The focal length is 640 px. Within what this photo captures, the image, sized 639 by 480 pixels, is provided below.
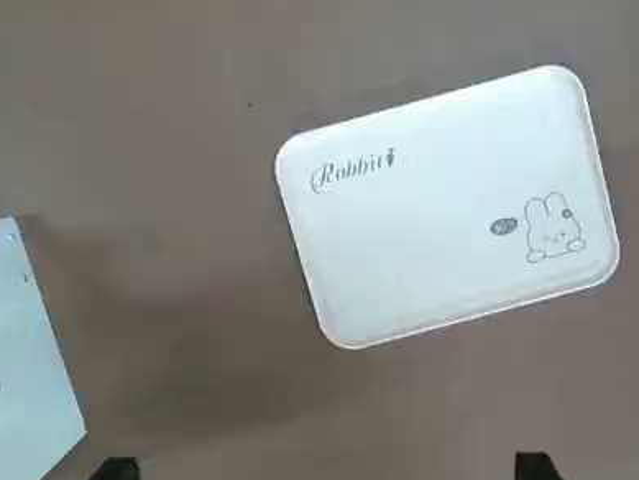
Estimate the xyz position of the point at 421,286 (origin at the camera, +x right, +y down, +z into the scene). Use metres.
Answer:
(0.103, 0.047, 0.632)

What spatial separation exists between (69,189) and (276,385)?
28.5 cm

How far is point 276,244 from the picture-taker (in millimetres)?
640

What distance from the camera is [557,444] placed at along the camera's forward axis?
0.646 meters

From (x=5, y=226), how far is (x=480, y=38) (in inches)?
19.42

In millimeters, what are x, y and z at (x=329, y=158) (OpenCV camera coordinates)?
(11, -79, 622)

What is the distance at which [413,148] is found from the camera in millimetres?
613

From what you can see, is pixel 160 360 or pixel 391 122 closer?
pixel 391 122

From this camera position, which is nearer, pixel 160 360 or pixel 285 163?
pixel 285 163

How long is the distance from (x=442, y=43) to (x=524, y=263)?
0.753 ft

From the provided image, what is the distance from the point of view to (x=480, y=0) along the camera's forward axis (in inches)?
23.20

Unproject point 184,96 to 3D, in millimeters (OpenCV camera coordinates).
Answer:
(-129, -140, 627)

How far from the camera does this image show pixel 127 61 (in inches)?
24.66

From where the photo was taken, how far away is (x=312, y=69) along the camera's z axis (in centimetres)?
61.2

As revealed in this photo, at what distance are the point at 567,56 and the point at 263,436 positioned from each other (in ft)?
1.601

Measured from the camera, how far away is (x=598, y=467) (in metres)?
0.646

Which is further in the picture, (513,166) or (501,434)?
(501,434)

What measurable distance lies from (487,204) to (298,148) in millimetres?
193

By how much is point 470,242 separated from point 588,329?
0.152 metres

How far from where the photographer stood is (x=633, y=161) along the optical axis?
598 millimetres

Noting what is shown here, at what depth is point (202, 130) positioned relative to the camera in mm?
630
